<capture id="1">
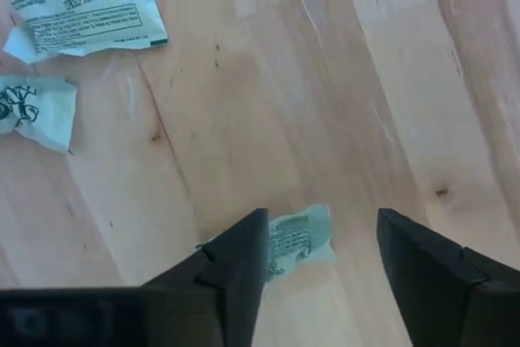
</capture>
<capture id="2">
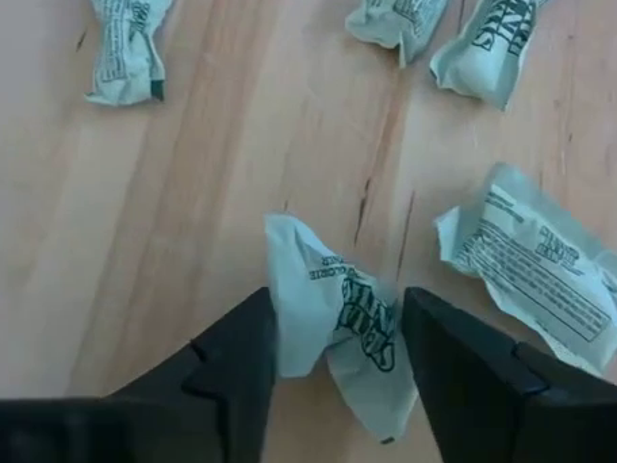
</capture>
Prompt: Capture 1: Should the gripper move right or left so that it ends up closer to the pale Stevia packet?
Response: left

